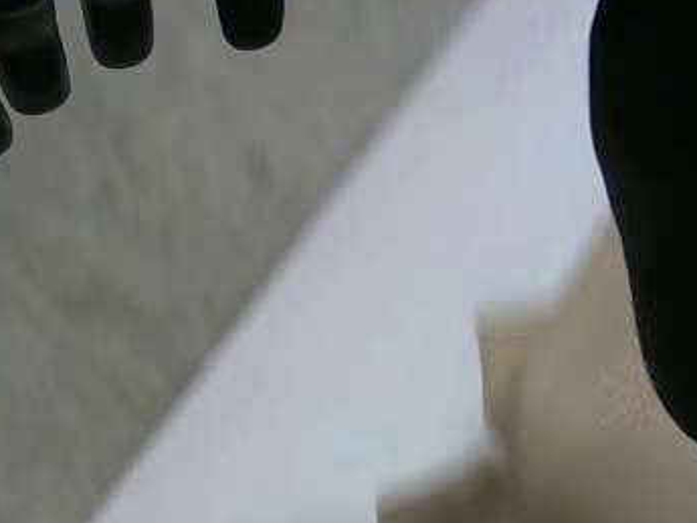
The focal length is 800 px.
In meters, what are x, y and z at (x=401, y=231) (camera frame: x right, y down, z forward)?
(0.037, -0.021, 0.585)

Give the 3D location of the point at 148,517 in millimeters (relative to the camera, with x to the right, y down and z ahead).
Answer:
(-134, 172, 510)

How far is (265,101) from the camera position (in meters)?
0.689

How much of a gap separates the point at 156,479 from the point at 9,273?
17.9 cm

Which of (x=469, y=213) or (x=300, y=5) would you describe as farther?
(x=300, y=5)

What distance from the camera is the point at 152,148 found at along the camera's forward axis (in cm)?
61.8

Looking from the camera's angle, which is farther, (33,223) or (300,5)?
(300,5)

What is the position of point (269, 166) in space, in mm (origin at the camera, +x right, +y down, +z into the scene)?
(-68, -80, 686)

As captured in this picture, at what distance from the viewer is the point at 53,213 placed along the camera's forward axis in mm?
562

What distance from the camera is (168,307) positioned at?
614 mm

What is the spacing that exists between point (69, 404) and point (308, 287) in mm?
200

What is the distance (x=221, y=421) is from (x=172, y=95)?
10.36 inches

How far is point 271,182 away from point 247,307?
0.111 meters

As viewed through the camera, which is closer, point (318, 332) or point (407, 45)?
point (318, 332)

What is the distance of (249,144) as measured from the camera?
2.213 feet

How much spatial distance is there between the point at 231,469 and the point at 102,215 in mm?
222

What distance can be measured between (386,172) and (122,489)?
1.097 ft

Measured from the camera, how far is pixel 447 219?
0.552 meters

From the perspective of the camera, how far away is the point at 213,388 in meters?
0.593

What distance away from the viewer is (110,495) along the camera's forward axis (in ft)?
1.852

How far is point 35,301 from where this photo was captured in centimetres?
54.7
